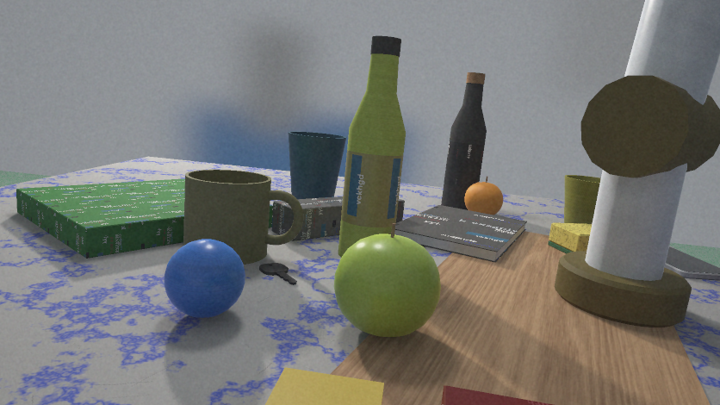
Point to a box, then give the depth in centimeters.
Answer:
(109, 214), 49.8 centimeters

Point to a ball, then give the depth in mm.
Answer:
(204, 278), 332 mm

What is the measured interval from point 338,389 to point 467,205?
0.589 m

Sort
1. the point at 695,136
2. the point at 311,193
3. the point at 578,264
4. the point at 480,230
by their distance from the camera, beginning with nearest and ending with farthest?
the point at 695,136 → the point at 578,264 → the point at 480,230 → the point at 311,193

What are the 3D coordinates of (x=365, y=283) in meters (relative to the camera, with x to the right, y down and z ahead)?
(0.004, 0.054, 0.324)

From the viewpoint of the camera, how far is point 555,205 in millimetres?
986

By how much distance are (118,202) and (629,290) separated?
0.524 metres

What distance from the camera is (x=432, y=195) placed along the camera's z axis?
0.967 m

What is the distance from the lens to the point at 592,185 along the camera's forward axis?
725mm

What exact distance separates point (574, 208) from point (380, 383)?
1.949 feet

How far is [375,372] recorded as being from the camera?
0.306 metres

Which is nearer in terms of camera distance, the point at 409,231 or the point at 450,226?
the point at 409,231

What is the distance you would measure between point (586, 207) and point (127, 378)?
0.666 m

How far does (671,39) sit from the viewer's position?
1.288 feet

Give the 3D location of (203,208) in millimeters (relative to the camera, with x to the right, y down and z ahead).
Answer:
(-146, 6, 458)

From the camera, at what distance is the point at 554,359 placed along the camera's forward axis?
345 mm

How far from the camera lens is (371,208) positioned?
19.77 inches

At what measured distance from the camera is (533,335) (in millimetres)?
381

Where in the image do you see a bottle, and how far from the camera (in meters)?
(465, 145), 0.817 meters

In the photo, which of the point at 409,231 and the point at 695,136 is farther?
the point at 409,231
